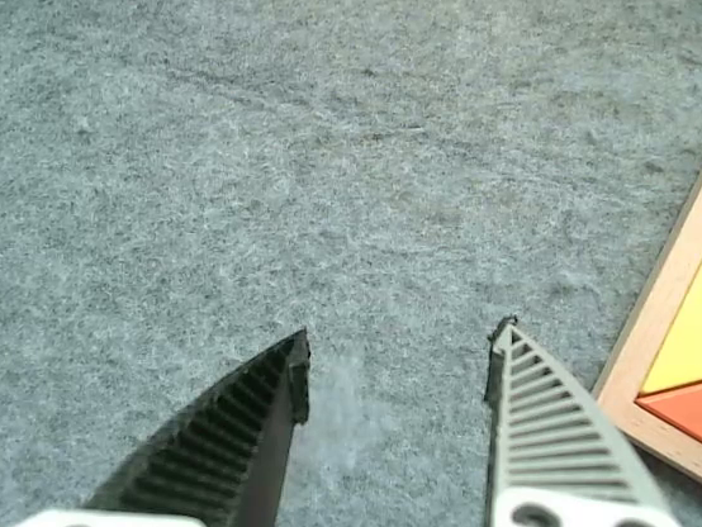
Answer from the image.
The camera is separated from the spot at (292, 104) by two hundred fourteen millimetres.
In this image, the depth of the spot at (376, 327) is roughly one hundred ninety-two millimetres.
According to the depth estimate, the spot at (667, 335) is one hundred eighty millimetres from the camera.
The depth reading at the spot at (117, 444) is one hundred eighty-four millimetres.
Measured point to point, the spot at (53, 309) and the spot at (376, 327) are one hundred twelve millimetres apart.
